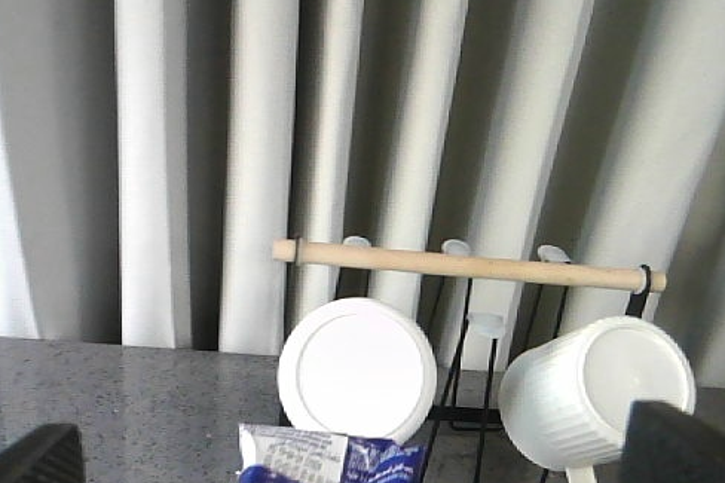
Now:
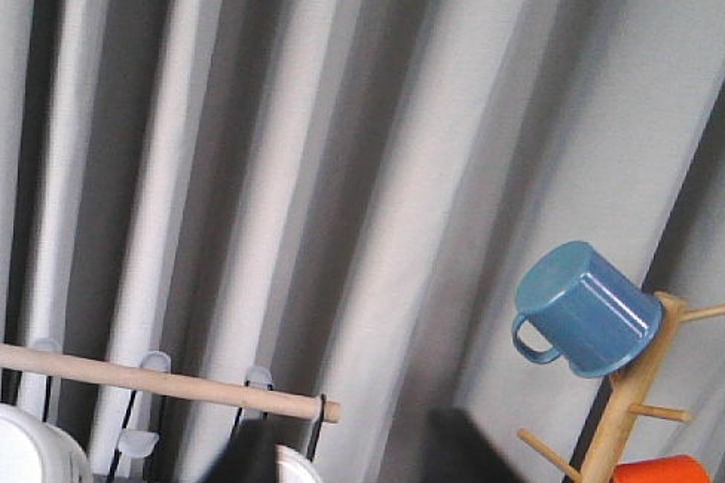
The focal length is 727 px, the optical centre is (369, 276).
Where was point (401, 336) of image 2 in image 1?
[679, 202]
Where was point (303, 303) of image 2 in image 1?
[565, 180]
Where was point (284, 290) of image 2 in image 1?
[552, 168]
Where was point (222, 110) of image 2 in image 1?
out of view
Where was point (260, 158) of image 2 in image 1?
[527, 30]
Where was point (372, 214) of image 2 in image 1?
[642, 76]
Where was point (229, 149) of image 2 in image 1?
[488, 26]
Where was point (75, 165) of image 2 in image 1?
[350, 64]
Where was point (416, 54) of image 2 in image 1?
out of view
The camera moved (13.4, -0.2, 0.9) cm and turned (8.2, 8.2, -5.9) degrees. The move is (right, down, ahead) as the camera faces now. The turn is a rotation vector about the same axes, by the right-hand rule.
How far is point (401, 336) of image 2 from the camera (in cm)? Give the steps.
Same point in image 1: (679, 202)
Lens distortion: small
Without the rotation = (679, 202) rotated by (-8.2, -8.2, 5.9) degrees = (562, 333)
Parallax in x = 562 − 401 = 161 px
Pixels from centre = 562 − 369 = 193 px
Depth = (focal length × move right − pixels from centre × move ahead) ÷ parallax = (727 × 13.4 − 193 × 0.9) ÷ 161 = (9741.8 − 173.7) ÷ 161 = 9568.1 ÷ 161 = 59.4 cm
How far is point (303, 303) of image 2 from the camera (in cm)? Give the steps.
Same point in image 1: (565, 180)
Lens distortion: small
Without the rotation = (565, 180) rotated by (-8.2, -8.2, 5.9) degrees = (459, 300)
Parallax in x = 459 − 303 = 156 px
Pixels from centre = 459 − 369 = 90 px
Depth = (focal length × move right − pixels from centre × move ahead) ÷ parallax = (727 × 13.4 − 90 × 0.9) ÷ 156 = (9741.8 − 81) ÷ 156 = 9660.8 ÷ 156 = 61.9 cm
